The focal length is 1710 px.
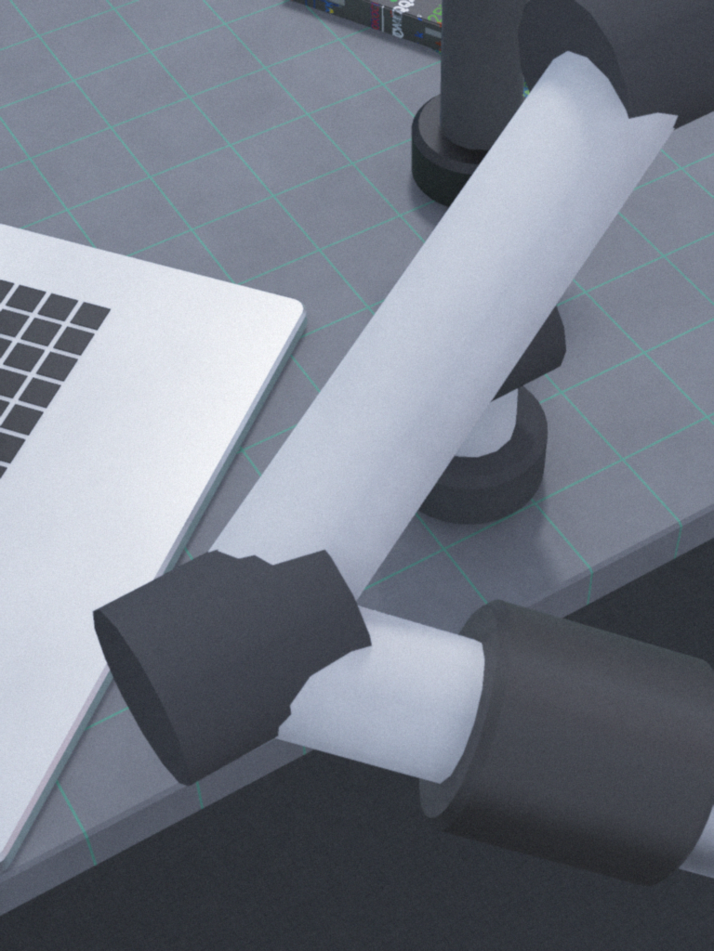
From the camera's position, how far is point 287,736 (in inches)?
19.45

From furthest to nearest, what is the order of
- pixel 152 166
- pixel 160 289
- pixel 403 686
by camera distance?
pixel 152 166
pixel 160 289
pixel 403 686

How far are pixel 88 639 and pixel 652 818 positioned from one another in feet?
1.131

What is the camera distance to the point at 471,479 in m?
0.787

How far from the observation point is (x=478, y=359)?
1.657 ft

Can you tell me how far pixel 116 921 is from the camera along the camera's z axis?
1.611 m

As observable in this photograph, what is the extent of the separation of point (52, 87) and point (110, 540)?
1.175 ft

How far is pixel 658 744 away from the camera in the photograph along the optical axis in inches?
19.12

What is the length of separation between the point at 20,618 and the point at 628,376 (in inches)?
12.90

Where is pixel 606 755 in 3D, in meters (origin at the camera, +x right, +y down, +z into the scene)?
(0.071, 0.079, 0.482)

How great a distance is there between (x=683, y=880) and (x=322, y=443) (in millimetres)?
1238

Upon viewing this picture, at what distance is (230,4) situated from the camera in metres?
1.078

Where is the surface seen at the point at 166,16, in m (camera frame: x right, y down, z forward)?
(-0.119, -0.289, 1.072)

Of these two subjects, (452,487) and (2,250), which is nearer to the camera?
(452,487)

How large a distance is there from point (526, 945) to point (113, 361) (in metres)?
0.916

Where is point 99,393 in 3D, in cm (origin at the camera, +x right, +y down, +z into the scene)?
(-12.9, -4.1, 85.6)

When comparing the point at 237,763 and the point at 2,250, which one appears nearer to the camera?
the point at 237,763

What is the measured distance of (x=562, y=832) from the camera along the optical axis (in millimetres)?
489

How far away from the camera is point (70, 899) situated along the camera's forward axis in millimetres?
1627

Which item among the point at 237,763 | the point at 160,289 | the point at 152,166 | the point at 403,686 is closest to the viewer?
the point at 403,686

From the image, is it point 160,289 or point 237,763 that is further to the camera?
point 160,289

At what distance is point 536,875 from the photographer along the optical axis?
1631mm

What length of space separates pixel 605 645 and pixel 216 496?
0.358 meters
